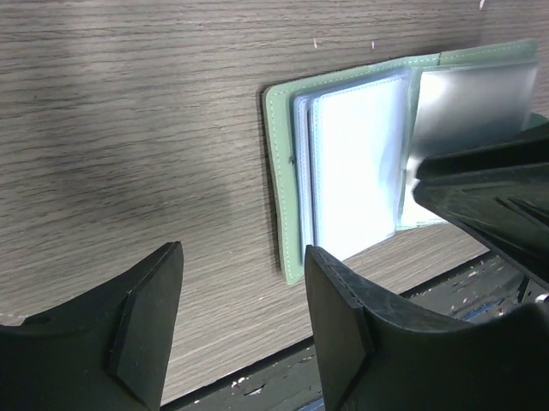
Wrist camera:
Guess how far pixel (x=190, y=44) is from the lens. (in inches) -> 5.3 in
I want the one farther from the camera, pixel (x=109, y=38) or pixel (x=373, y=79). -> pixel (x=373, y=79)
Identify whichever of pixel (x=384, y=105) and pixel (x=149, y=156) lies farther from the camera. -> pixel (x=384, y=105)
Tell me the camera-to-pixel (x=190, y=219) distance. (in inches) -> 6.4 in
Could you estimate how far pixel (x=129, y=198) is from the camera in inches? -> 5.6 in
